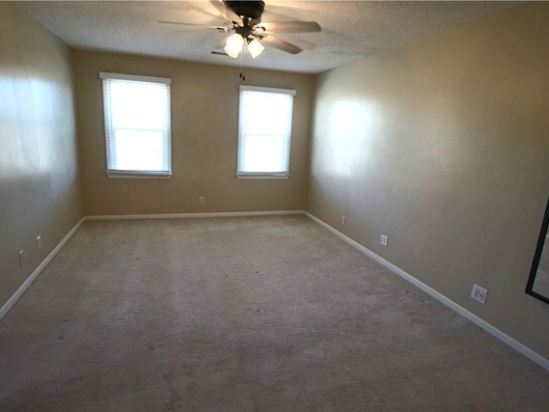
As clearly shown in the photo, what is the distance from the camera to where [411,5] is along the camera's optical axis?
2.40 meters

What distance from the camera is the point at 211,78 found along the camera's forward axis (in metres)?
5.00

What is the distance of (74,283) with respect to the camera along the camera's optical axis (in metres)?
3.02

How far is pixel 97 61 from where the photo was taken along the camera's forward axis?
4482mm

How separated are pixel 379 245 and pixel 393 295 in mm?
908

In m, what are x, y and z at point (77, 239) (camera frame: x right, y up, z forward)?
(-2.47, -0.42, 4.12)

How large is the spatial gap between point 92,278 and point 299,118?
153 inches

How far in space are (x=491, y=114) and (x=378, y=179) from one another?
1483 mm

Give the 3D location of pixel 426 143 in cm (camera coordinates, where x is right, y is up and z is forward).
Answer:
(147, 61, 319)

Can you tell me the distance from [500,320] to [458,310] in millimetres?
351

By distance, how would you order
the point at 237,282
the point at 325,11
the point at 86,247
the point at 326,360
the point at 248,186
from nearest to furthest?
the point at 326,360, the point at 325,11, the point at 237,282, the point at 86,247, the point at 248,186

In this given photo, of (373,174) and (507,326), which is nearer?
(507,326)

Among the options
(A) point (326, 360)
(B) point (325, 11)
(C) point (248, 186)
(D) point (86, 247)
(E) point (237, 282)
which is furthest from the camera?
(C) point (248, 186)

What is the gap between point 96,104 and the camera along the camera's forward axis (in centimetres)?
461

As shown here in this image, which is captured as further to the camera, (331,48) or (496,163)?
(331,48)

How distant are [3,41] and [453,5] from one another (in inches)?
132

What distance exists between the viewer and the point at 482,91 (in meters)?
2.61

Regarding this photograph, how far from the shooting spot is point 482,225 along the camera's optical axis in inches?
104

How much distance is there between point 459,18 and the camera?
2.64 m

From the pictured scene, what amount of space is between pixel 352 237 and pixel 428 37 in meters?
2.47

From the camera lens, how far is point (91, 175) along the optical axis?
15.8ft

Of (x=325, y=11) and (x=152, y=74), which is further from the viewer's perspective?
(x=152, y=74)

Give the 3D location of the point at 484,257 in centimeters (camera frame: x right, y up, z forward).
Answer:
(167, -41, 264)
